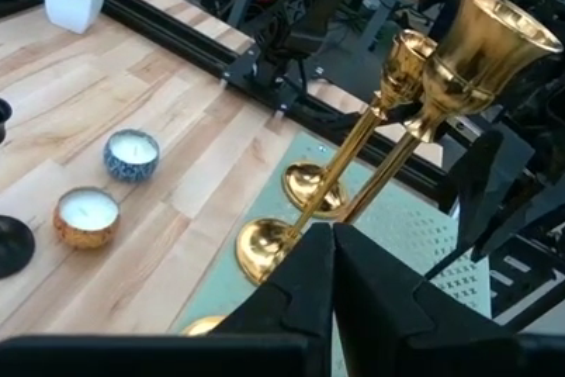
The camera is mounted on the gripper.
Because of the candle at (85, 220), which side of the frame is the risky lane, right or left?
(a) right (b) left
b
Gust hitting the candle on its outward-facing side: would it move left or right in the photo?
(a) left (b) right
b
